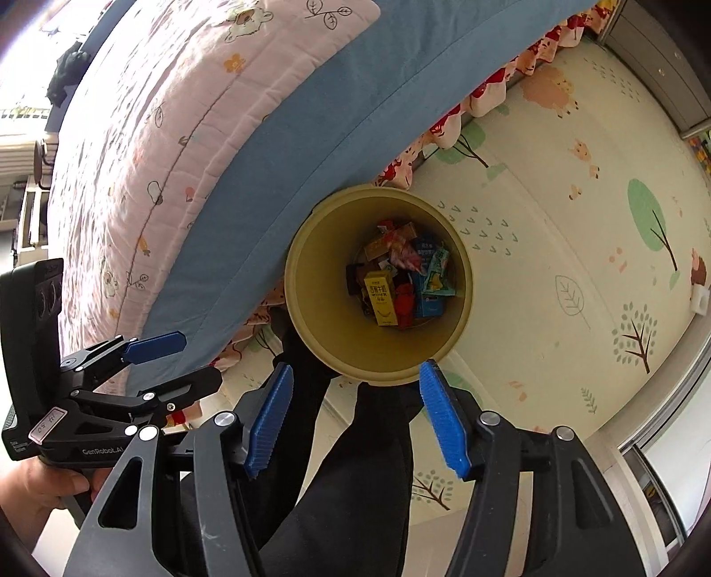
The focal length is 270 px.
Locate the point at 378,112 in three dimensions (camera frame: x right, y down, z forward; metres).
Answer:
(0.029, -0.216, 0.264)

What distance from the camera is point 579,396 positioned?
49.7 centimetres

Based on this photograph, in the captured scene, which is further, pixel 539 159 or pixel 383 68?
pixel 539 159

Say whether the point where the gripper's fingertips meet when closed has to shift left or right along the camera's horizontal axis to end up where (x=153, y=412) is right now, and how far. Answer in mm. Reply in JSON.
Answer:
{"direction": "left", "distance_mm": 102}

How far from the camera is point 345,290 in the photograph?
1.984 ft

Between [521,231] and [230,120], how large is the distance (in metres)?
0.59

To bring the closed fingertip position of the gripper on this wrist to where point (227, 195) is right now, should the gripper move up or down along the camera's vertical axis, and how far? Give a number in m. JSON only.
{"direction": "up", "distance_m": 0.138}

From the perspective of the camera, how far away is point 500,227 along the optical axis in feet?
1.75

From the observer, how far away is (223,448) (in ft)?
0.21

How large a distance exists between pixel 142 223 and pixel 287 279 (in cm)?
24.8

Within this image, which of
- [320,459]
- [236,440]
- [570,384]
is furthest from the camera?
[320,459]

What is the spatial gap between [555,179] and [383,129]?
1.531ft

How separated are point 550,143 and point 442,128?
336mm

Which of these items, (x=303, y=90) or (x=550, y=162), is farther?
(x=550, y=162)

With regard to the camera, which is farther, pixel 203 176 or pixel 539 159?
pixel 539 159

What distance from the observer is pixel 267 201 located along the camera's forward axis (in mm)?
291

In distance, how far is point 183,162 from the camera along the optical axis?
6.98 inches

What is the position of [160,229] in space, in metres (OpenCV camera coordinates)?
(-0.186, -0.066, 0.209)

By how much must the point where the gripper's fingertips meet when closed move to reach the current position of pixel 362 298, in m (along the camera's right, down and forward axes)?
(0.020, -0.036, 0.504)

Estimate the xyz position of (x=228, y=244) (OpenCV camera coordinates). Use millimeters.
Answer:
(-153, -66, 304)

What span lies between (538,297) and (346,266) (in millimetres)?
455

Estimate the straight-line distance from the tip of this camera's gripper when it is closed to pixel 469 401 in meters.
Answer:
0.06

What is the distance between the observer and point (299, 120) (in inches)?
8.25

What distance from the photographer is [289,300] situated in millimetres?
426

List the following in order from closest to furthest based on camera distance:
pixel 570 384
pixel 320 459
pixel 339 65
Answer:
pixel 339 65 → pixel 570 384 → pixel 320 459

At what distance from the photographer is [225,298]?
1.337 feet

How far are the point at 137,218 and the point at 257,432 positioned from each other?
0.821ft
